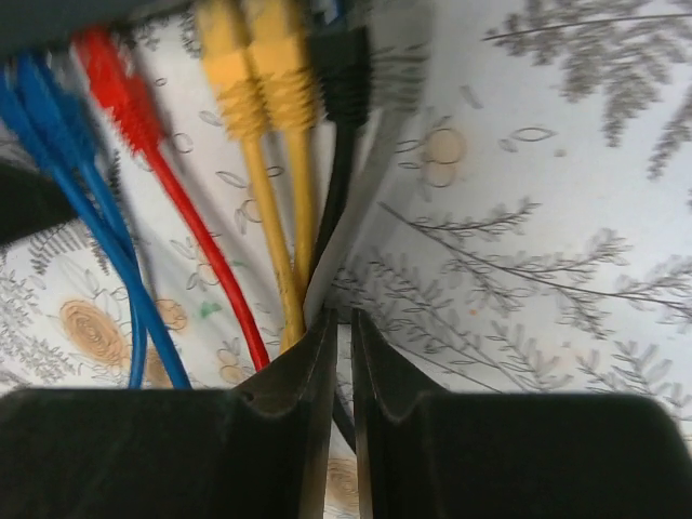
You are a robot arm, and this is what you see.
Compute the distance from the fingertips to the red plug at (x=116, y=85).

Something like 10.1 cm.

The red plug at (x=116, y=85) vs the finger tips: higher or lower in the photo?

In the photo, the red plug at (x=116, y=85) appears higher than the finger tips.

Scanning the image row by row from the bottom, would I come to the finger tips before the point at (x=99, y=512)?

No.

